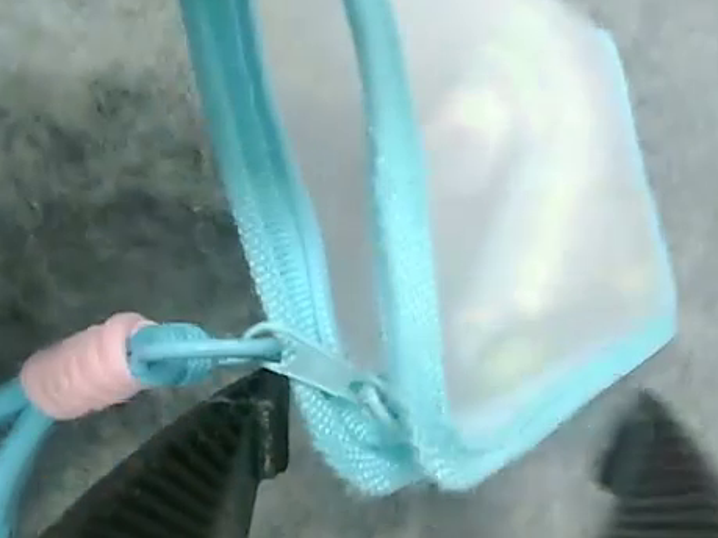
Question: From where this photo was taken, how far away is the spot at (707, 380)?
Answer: approx. 28.9 cm

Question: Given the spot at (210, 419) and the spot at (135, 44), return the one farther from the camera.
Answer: the spot at (135, 44)

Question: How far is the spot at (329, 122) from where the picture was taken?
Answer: approx. 21.8 cm

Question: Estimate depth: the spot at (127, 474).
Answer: approx. 9.9 cm

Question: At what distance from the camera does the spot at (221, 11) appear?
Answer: approx. 12.9 cm

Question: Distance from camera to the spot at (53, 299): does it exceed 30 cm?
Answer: no

